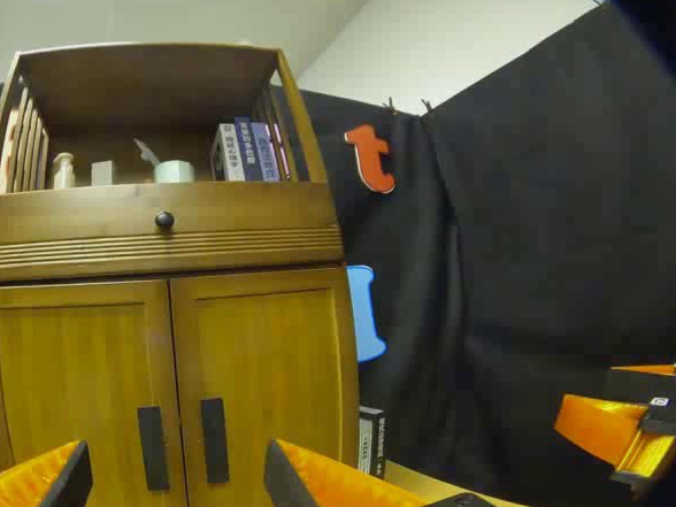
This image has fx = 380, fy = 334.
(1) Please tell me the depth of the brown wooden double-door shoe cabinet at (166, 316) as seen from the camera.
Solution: about 16.7 in
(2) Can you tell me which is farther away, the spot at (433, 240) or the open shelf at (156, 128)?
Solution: the spot at (433, 240)
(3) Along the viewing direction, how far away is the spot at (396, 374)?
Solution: about 42.3 in
